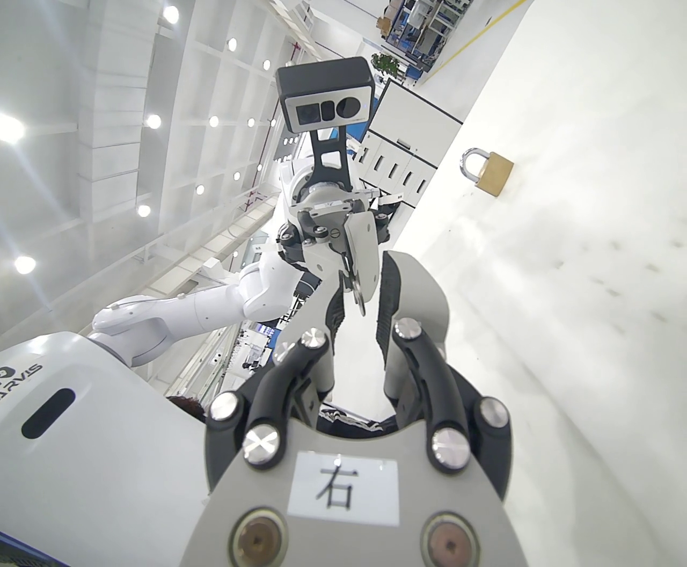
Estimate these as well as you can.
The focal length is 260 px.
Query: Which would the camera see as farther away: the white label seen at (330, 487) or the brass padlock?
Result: The brass padlock is deeper.
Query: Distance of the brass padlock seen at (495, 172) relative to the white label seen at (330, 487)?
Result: I'd say 331 mm.
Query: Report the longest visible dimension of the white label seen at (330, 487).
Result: 21 mm.
